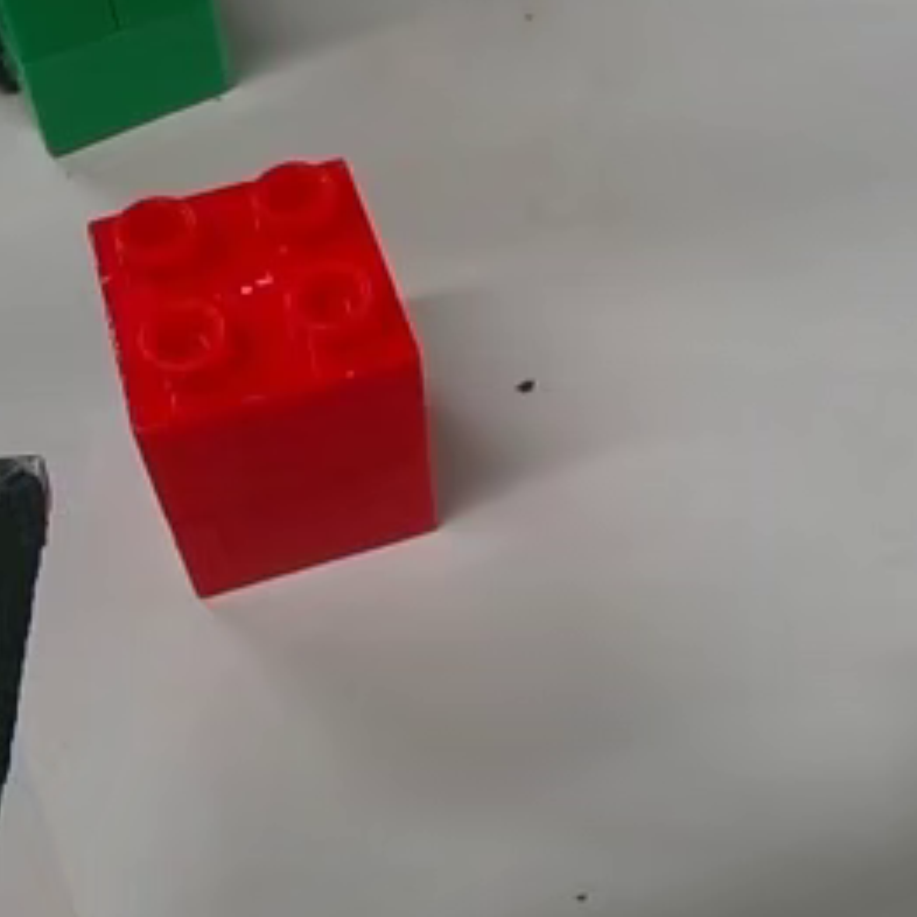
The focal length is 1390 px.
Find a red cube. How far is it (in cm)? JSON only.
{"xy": [264, 348], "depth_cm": 14.3}
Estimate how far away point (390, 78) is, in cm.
21.6
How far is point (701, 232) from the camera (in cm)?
19.1
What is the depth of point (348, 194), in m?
0.154
